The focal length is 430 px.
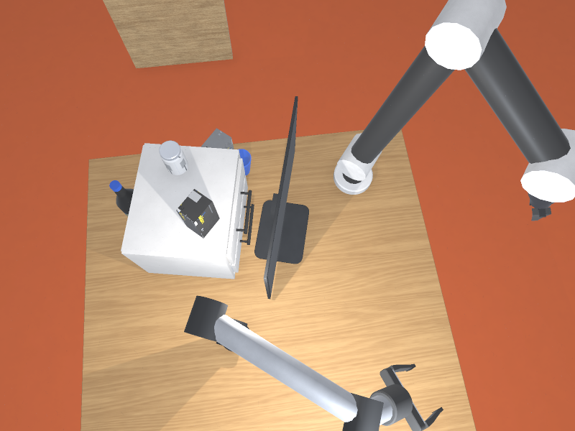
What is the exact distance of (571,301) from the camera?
2.16m

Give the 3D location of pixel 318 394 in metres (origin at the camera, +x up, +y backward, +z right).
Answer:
(-0.373, -0.890, 0.063)

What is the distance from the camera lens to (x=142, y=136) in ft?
8.04

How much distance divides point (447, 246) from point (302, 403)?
4.201 ft

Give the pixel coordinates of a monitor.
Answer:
[291,220]

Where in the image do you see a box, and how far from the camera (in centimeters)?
(198, 213), 112.1 centimeters

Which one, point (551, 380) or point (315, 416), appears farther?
point (551, 380)

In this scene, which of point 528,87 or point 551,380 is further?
point 551,380

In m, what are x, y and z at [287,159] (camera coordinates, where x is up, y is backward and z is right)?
(0.149, -1.130, -0.001)

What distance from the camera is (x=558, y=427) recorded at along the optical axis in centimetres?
196.6

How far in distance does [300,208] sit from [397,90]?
622mm

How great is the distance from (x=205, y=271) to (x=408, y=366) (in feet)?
2.19

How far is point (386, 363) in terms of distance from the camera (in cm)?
138.2

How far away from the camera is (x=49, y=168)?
2378 millimetres

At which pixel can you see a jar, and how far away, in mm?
[173,157], 1210 mm

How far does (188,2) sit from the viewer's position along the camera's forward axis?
2.20 metres

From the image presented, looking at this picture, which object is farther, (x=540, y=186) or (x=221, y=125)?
(x=221, y=125)

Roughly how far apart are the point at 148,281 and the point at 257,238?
1.311ft

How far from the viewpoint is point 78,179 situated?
2356mm

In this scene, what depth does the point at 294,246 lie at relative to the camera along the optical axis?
149.9cm
